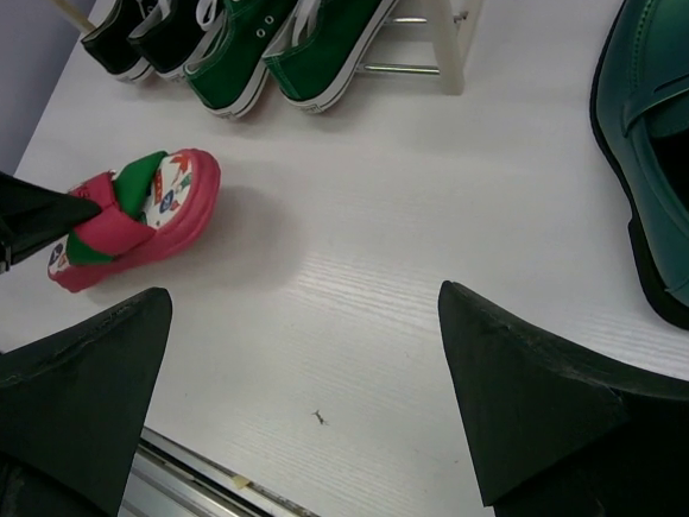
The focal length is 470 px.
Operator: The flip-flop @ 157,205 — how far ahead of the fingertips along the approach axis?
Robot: Around 20.9 cm to go.
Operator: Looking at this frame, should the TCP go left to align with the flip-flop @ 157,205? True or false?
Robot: true
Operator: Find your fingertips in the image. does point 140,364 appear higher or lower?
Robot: In the image, point 140,364 appears lower than the fingertips.
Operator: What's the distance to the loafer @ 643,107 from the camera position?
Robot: It's roughly 31.5 cm from the lens.
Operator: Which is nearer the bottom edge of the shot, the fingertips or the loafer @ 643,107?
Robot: The fingertips are closer to the bottom edge than the loafer @ 643,107.
